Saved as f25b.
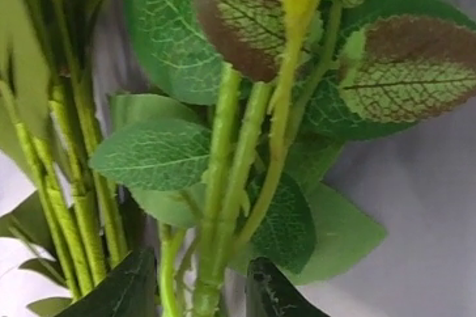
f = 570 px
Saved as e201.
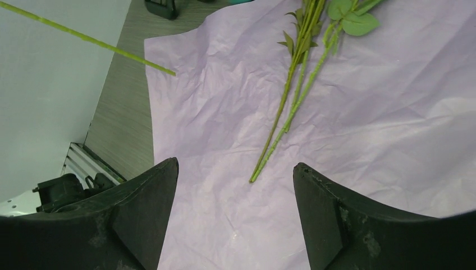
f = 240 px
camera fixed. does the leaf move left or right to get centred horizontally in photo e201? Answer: left
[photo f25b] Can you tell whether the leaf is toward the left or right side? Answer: left
